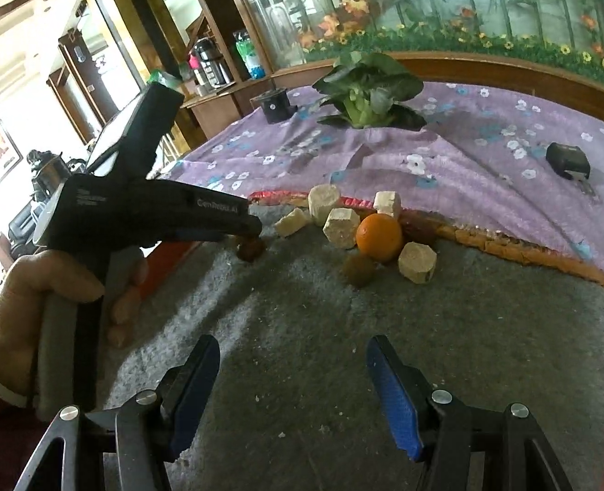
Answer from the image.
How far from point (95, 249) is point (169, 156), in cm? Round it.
Around 236 centimeters.
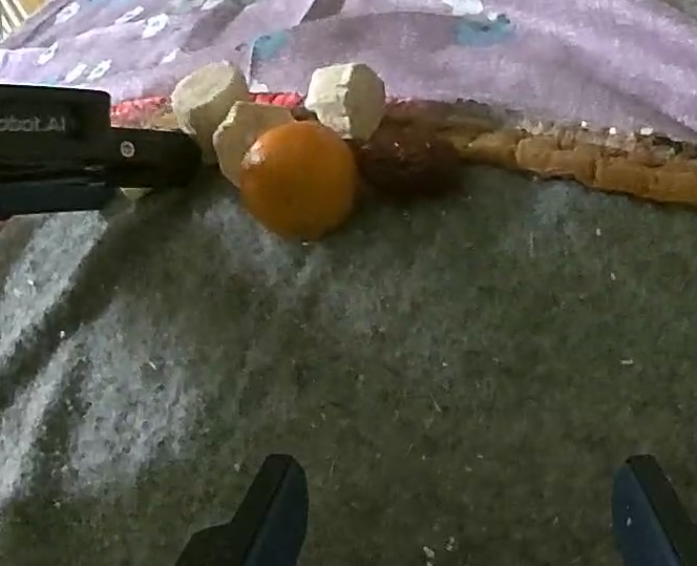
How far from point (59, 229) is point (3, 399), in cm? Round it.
Around 8 centimeters.
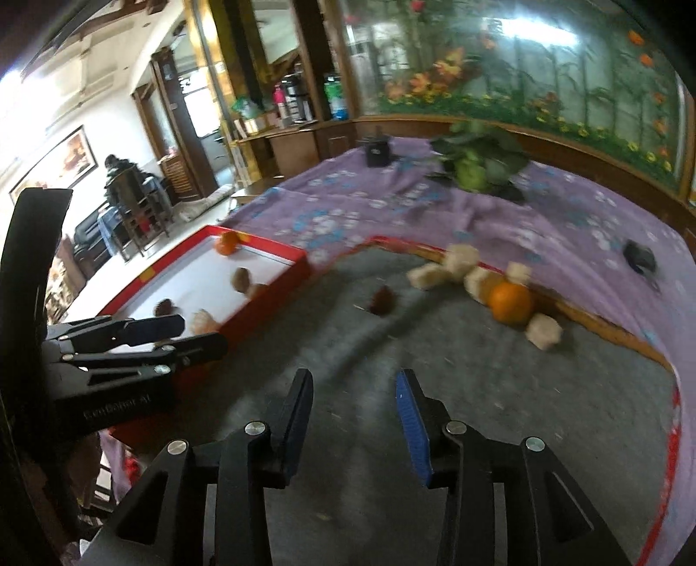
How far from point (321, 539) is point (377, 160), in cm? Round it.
Around 58 centimeters.
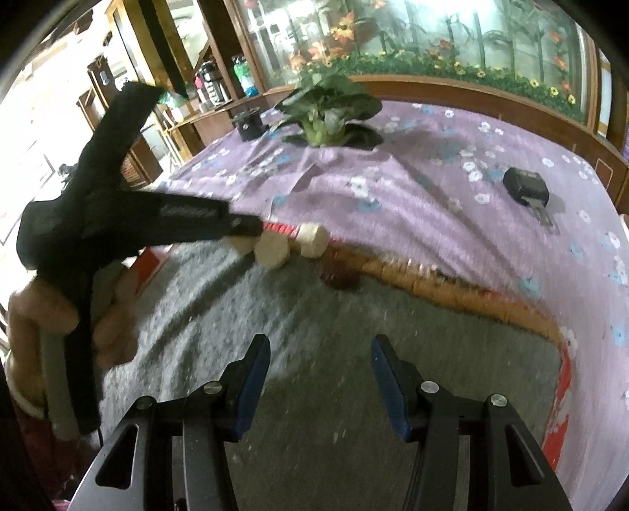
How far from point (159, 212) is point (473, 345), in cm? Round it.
Around 18 centimeters.
